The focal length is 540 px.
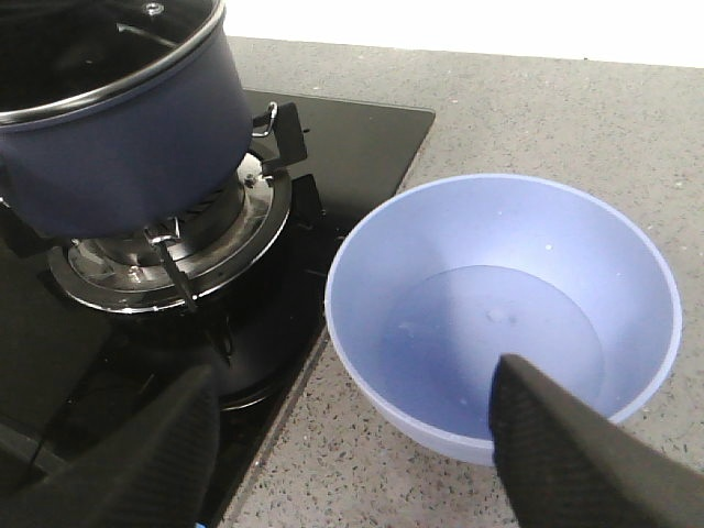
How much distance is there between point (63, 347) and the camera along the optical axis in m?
0.336

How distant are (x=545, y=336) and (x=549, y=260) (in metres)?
0.042

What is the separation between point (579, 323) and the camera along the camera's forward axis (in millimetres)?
273

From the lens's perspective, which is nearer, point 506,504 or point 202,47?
point 506,504

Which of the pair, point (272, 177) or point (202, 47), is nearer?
point (202, 47)

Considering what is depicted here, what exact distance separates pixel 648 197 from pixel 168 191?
0.299 meters

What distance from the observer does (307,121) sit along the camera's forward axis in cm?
46.6

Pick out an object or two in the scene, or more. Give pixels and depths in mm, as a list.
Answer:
- periwinkle bowl (505, 308): 298 mm

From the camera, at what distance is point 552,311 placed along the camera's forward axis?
0.287m

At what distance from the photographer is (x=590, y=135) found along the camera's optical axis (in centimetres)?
40.4

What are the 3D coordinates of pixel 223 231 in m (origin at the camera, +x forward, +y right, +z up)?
(0.365, -0.090, 0.014)

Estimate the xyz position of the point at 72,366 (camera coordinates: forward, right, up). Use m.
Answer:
(0.326, -0.170, -0.068)

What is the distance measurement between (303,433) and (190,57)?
0.647 feet

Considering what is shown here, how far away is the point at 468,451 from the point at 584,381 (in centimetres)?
8.4

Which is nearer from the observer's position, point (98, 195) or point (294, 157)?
point (98, 195)

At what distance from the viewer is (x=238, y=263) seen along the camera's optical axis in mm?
351

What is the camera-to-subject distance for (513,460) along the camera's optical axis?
0.338 feet

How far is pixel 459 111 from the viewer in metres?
0.448
